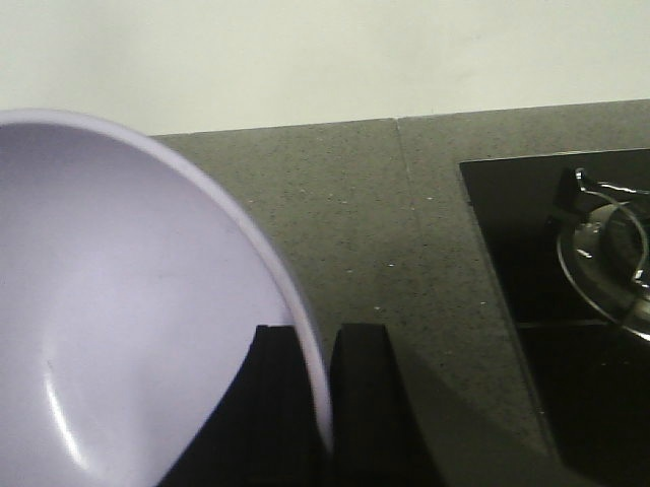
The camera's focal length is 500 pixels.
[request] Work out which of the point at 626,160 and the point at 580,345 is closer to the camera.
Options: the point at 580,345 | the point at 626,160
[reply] the point at 580,345
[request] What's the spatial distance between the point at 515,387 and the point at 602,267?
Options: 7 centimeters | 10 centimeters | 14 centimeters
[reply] 14 centimeters
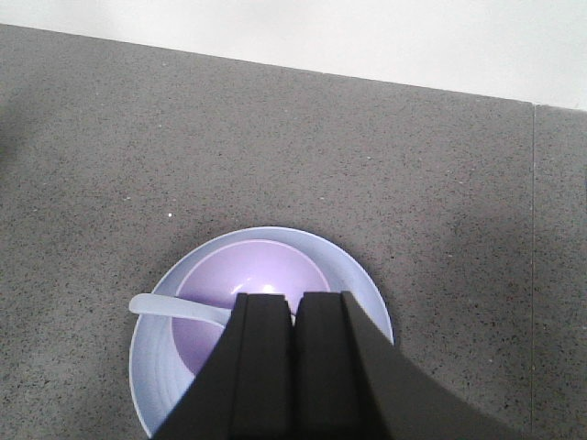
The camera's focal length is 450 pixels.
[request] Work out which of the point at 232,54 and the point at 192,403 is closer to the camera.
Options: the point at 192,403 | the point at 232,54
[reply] the point at 192,403
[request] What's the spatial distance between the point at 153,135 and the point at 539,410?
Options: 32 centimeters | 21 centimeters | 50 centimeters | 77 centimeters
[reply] 50 centimeters
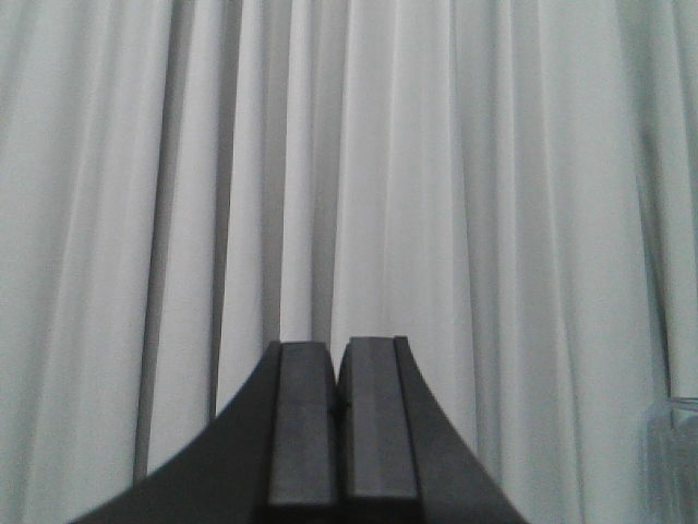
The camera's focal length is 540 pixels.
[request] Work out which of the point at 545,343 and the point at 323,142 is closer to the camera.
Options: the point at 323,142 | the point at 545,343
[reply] the point at 545,343
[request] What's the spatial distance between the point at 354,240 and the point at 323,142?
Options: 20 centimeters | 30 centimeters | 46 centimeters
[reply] 20 centimeters
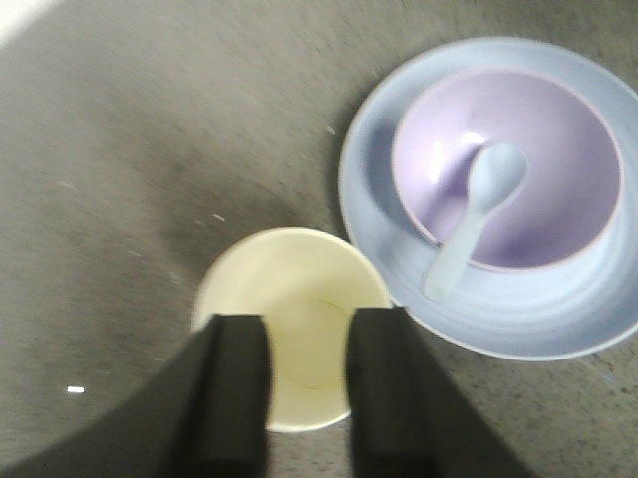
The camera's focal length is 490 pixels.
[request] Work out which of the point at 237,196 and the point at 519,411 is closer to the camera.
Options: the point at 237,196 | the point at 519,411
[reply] the point at 519,411
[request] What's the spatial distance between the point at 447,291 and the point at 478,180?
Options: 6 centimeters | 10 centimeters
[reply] 10 centimeters
